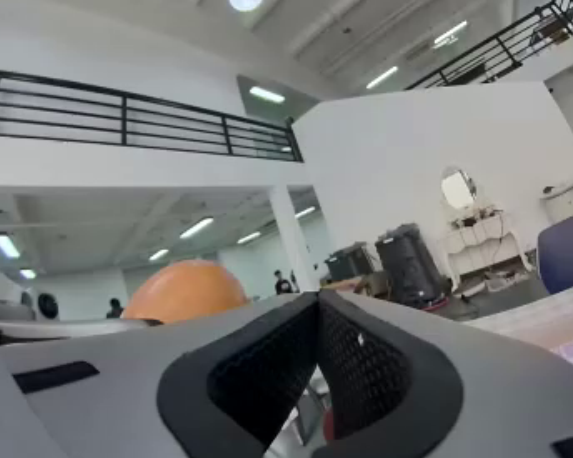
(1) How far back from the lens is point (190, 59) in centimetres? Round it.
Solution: 330 cm.
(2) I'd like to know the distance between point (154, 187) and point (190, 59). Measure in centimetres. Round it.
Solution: 239 cm.
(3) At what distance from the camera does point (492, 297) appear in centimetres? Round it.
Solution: 211 cm.
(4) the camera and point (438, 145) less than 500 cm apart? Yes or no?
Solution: Yes.
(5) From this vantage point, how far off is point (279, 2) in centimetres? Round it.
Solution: 374 cm.
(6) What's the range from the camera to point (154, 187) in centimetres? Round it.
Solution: 243 cm.
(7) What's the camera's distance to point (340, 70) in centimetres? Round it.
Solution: 610 cm.
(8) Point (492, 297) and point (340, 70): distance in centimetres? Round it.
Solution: 663 cm.
